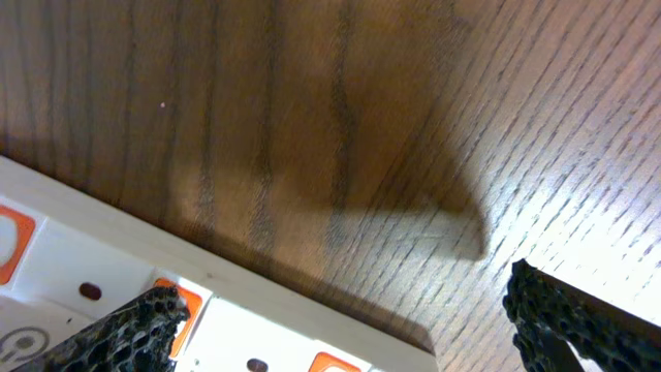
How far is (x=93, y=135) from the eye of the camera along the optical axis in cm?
11.0

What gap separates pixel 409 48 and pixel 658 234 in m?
0.094

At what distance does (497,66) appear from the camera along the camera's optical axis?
0.092 meters

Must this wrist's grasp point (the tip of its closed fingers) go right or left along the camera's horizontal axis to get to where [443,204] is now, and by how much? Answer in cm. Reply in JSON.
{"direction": "right", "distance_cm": 3.7}

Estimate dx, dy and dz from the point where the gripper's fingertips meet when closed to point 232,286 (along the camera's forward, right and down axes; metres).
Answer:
(0.012, -0.030, -0.002)

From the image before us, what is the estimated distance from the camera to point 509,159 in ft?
0.325

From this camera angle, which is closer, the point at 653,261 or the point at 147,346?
the point at 147,346

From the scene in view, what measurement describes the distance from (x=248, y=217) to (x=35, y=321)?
64 mm

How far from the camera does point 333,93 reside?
0.098m

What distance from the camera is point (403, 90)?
0.314ft

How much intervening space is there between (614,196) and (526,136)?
3.3 cm

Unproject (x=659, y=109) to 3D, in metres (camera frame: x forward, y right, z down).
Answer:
(0.091, 0.091, -0.021)

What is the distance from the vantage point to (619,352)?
0.060 meters

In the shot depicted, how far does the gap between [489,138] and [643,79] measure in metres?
0.041

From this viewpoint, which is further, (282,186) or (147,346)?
(282,186)

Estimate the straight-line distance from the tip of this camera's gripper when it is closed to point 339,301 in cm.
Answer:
2.5

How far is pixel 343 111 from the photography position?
0.325ft

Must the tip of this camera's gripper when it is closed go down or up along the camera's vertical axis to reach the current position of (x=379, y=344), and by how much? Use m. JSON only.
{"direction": "down", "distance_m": 0.019}

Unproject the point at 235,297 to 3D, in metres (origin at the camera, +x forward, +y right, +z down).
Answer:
(0.104, -0.028, 0.035)

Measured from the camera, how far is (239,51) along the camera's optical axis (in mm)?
97

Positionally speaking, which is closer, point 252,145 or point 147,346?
point 147,346

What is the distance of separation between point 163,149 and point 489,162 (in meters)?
0.102

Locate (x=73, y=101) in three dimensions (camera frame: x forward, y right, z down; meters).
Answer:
(0.107, -0.082, -0.027)

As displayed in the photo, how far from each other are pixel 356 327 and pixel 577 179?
0.083 m

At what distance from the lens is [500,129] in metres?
0.097
